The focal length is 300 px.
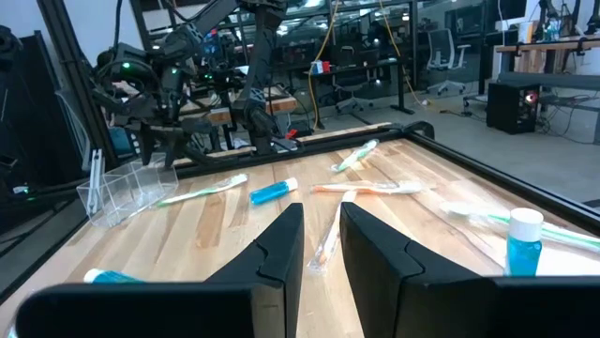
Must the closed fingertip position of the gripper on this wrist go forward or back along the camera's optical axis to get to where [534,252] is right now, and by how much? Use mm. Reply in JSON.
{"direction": "forward", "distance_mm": 136}

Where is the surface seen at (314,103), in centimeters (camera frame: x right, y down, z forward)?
(20.7, -84.9, 406.3)

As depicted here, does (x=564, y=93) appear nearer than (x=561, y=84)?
No

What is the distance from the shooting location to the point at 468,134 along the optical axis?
10.510 ft

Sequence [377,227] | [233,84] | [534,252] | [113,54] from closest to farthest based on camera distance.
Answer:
[377,227], [534,252], [113,54], [233,84]

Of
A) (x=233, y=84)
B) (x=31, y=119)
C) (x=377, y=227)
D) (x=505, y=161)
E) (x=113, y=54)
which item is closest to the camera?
(x=377, y=227)

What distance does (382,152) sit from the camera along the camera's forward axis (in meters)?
0.71

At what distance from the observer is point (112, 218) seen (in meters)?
0.58

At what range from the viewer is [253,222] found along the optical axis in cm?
49.7

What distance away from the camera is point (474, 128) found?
3.37m

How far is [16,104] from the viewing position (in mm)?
2848

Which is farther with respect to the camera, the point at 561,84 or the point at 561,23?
the point at 561,23

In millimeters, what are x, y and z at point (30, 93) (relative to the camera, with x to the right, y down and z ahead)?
(-2656, -737, 3005)

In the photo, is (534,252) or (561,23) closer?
(534,252)

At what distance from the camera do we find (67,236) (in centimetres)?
54.2

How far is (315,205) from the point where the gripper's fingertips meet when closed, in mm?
413

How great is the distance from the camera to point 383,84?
4.75 meters

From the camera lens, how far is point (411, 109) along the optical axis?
4.49 m

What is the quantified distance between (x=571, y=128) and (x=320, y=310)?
11.789ft

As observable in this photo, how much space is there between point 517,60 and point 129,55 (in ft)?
12.97

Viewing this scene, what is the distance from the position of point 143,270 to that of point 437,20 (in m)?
5.33

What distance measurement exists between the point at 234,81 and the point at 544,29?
3242 mm

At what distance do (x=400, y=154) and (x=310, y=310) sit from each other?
46.5 centimetres

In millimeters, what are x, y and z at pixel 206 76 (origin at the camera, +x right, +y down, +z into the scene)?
(-546, -541, 1813)

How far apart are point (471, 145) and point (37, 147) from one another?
4.21m

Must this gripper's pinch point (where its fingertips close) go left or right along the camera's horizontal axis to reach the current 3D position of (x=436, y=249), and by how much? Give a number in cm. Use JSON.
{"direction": "right", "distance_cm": 15.5}

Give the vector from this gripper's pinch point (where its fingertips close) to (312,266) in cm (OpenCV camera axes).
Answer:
(0.6, 10.1, 26.4)
